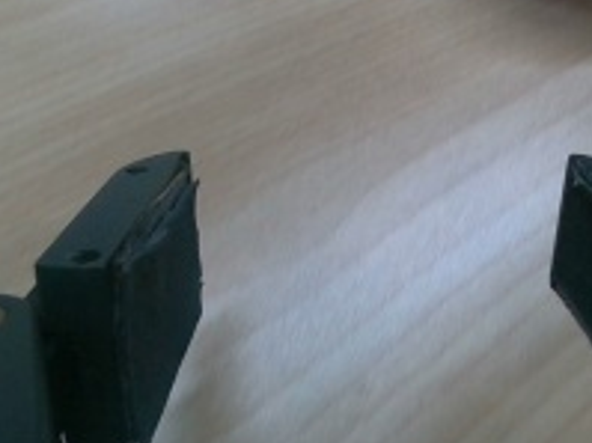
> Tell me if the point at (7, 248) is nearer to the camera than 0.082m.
nope
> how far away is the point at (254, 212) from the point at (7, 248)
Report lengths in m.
about 0.052m
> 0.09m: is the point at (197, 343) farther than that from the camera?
yep
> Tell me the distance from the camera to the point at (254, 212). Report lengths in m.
about 0.144m
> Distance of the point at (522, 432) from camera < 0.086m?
nope
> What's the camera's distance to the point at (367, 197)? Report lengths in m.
about 0.146m
